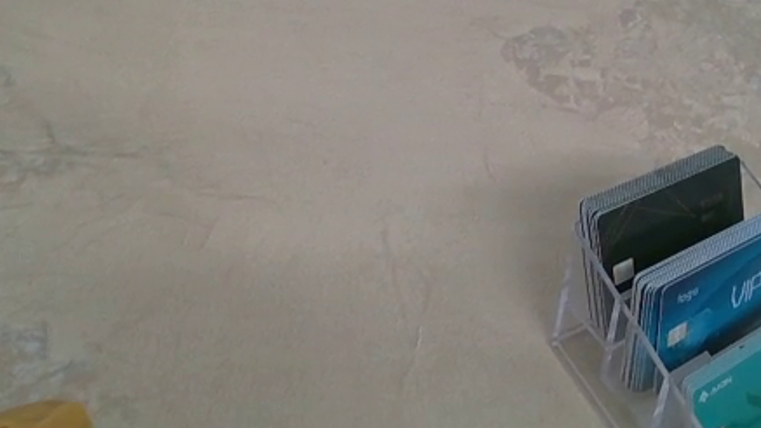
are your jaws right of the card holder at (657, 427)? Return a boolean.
False
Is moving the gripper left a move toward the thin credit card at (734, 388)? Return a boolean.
False
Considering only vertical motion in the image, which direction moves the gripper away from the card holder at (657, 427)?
up
